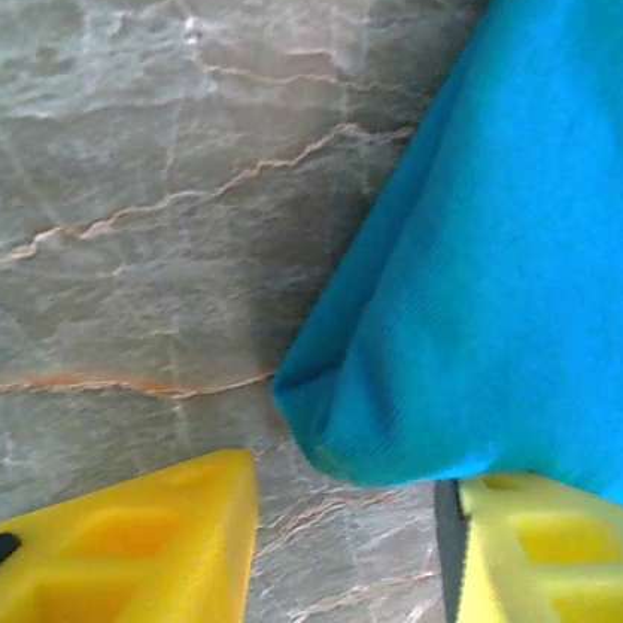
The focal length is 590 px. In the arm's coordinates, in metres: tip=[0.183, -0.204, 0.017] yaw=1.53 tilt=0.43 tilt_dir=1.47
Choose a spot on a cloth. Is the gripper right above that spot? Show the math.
Cloth: pixel (573, 295)
Where the gripper would land: (325, 448)
Gap right in the picture ≈ 0.038 m
Gap up in the picture ≈ 0.027 m
Picture right, in the arm's axes = (cos(yaw), sin(yaw)) = (cos(1.53), sin(1.53)) = (0.041, 0.999)
Picture up, in the arm's axes = (-sin(yaw), cos(yaw)) = (-0.999, 0.041)
Move = gap right × picture right + gap up × picture up = 0.038 × (0.041, 0.999) + 0.027 × (-0.999, 0.041) = (-0.025, 0.039) m
Target = tip + move = (0.183, -0.204) + (-0.025, 0.039) = (0.158, -0.165) m
Length of the move = √((-0.025)² + 0.039²) = 0.046 m
Lined up (within 0.02 m)? 0.046 ≥ 0.02, so no
